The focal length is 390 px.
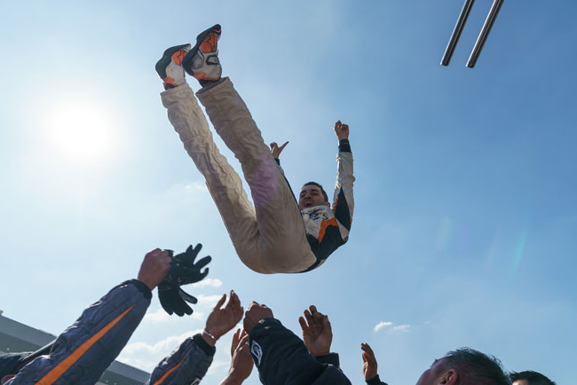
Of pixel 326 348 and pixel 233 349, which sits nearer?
pixel 326 348

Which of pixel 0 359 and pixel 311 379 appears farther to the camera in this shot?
pixel 0 359

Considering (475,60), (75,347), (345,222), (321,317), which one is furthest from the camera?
(345,222)

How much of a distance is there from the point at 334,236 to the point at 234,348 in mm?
1424

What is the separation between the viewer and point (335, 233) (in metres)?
3.61

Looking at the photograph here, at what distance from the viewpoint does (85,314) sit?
4.79 ft

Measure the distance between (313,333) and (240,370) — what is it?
51 centimetres

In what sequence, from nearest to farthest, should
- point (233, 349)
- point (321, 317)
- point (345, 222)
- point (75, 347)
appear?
point (75, 347)
point (321, 317)
point (233, 349)
point (345, 222)

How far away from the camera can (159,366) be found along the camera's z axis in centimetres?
197

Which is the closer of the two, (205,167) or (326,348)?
(326,348)

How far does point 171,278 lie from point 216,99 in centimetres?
117

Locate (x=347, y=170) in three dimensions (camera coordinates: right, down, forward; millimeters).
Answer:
(638, -235, 4224)

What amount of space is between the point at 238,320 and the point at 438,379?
1.24 m

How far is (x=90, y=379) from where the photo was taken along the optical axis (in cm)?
136

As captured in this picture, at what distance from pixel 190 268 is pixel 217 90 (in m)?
1.17

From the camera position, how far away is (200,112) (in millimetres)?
2933

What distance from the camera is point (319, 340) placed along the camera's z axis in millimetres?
2087

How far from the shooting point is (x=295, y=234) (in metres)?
2.79

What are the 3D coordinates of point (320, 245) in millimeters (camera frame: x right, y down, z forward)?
(271, 455, 3363)

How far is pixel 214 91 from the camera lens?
2592 mm

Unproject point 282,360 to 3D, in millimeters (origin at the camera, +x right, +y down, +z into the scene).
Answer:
(-22, 619, 1437)

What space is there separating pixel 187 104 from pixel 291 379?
7.06 ft

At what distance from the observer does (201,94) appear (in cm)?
259
